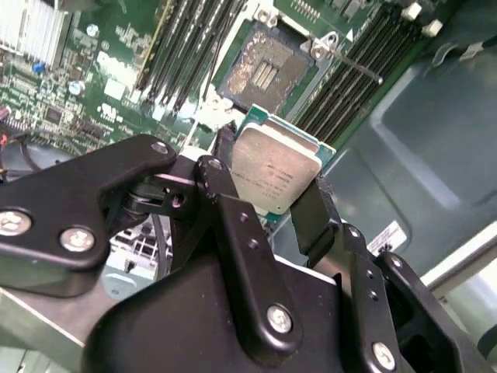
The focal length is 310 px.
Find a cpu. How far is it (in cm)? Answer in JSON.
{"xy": [278, 183], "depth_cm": 15.0}
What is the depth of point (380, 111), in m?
0.25
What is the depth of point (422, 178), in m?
0.18
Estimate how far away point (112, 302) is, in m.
0.06
